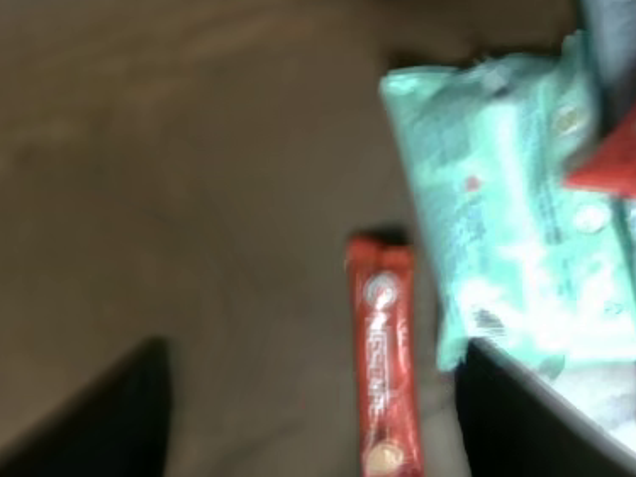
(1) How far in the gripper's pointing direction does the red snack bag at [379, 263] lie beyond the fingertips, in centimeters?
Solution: 13.7 cm more.
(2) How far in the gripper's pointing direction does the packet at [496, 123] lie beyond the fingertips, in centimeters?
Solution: 12.8 cm more.
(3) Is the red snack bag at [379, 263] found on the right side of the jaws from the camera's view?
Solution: yes
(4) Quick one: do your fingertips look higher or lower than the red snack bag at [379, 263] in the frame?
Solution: In the frame, the fingertips appear lower than the red snack bag at [379, 263].
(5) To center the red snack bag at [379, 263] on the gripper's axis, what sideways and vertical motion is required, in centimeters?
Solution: You'd move 3.2 cm right and 7.6 cm down.
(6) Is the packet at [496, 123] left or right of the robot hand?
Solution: I'm going with right.
